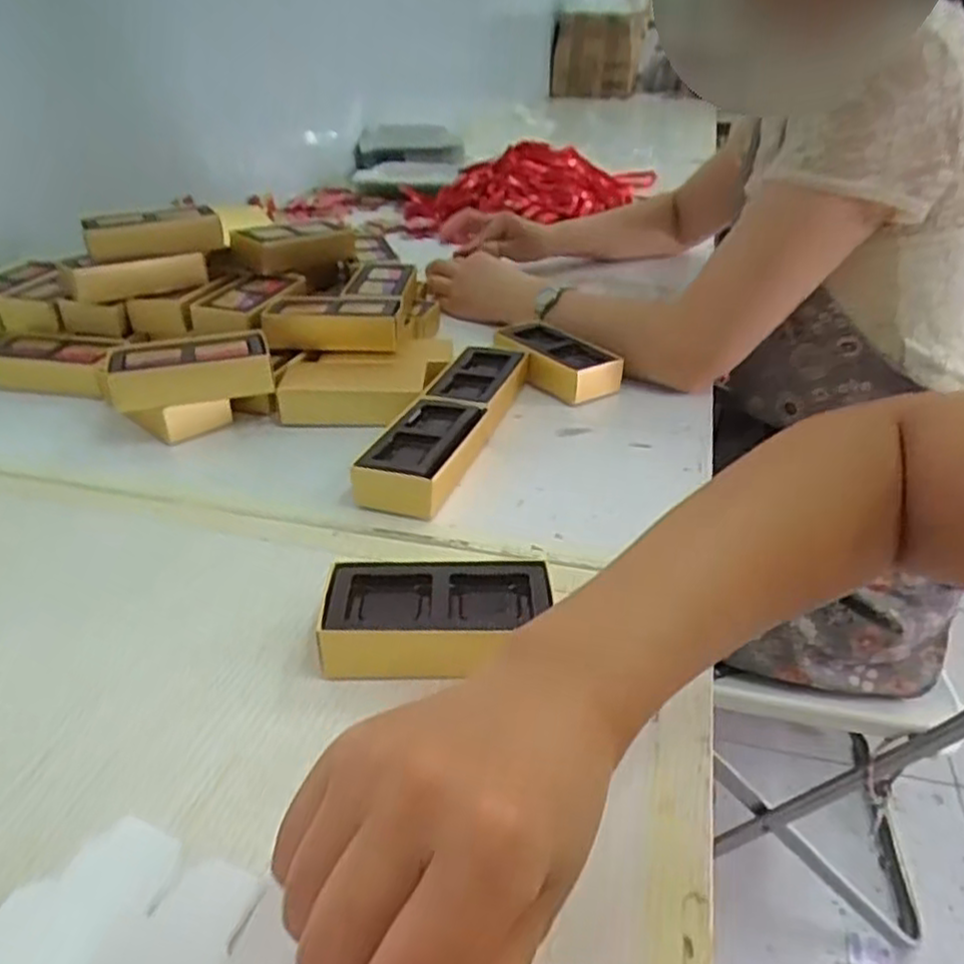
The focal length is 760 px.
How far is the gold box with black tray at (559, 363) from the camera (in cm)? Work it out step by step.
Endpoints: (495, 336), (618, 390)
Real size ~ 11.9 cm
Size in the image = sqrt((618 - 495)**2 + (390 - 336)**2) = 134 px
Distance = focal length * real size / size in the image = 760 * 11.9 / 134 = 67.5 cm
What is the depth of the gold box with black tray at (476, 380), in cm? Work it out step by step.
Endpoints: (425, 393), (525, 356)
Real size ~ 8.8 cm
Size in the image = sqrt((525 - 425)**2 + (393 - 356)**2) = 107 px
Distance = focal length * real size / size in the image = 760 * 8.8 / 107 = 62.5 cm
